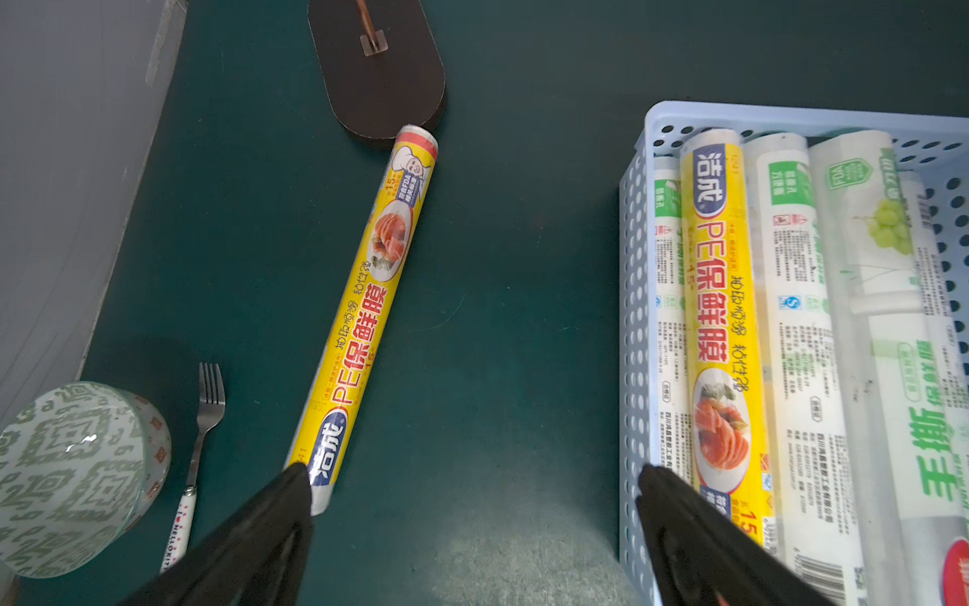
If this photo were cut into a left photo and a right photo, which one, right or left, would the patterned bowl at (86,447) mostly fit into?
Left.
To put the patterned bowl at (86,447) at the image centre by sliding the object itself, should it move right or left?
Right.
